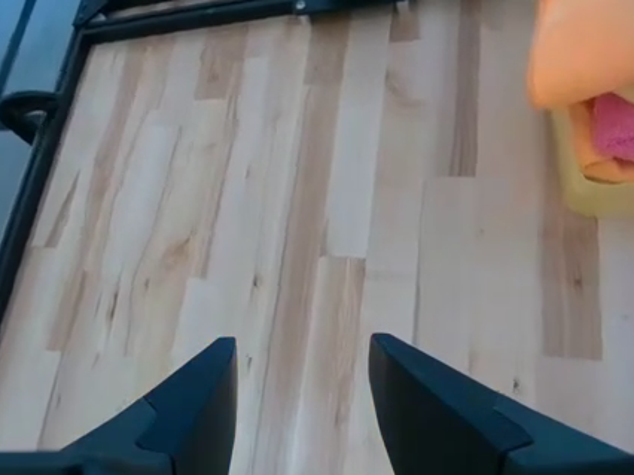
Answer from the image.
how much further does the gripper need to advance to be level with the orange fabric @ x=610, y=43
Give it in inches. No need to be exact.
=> Still 10 inches.
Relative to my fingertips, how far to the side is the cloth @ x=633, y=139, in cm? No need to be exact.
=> About 26 centimeters to the right.
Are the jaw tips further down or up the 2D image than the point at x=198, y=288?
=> In the 2D image, the jaw tips appear further down.
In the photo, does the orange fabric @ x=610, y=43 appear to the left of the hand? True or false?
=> False
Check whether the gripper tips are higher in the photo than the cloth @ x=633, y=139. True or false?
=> False.
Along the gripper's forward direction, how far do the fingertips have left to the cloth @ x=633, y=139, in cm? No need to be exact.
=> It's 26 centimeters.
